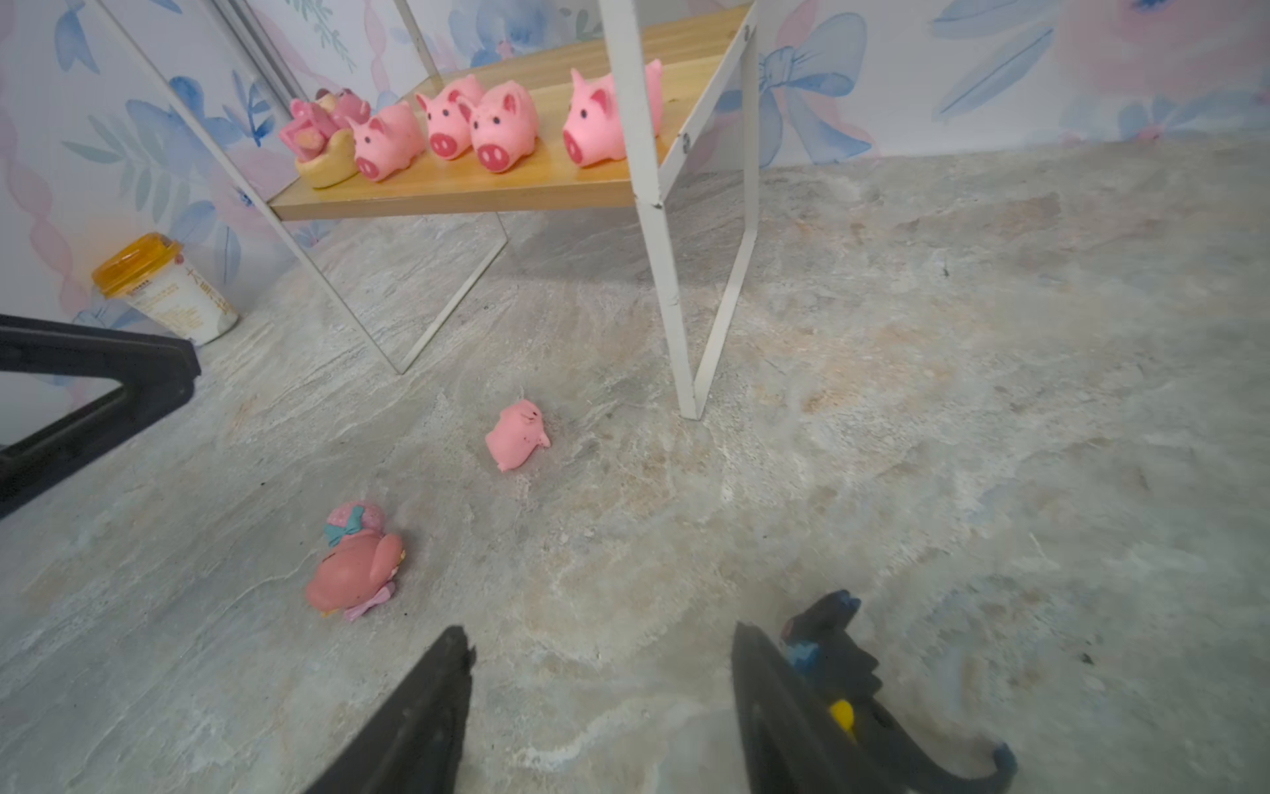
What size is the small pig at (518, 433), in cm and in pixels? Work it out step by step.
Physical size ≈ 4.1 cm
Edge pixels: (489, 451), (542, 419)
Size in the image = √((542 − 489)² + (451 − 419)²) = 62 px
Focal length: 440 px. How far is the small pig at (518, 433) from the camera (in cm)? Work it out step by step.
Depth = focal length × physical size / size in the image = 440 × 4.1 / 62 = 29.1 cm
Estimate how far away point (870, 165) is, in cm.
42.1
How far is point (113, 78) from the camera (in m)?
0.520
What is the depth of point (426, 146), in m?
0.285
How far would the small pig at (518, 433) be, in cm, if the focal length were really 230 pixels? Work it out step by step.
Depth = focal length × physical size / size in the image = 230 × 4.1 / 62 = 15.2 cm
